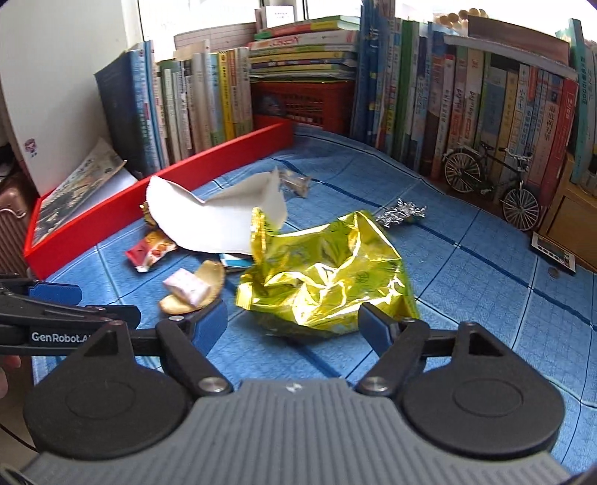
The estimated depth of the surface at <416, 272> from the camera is 0.260m.
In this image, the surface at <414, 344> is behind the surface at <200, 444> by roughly 0.037m.
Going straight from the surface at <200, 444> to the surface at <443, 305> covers 0.244m.
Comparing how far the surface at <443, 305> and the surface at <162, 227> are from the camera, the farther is the surface at <162, 227>.
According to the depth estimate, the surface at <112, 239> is 0.329m from the camera.
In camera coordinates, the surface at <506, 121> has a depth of 0.285m.
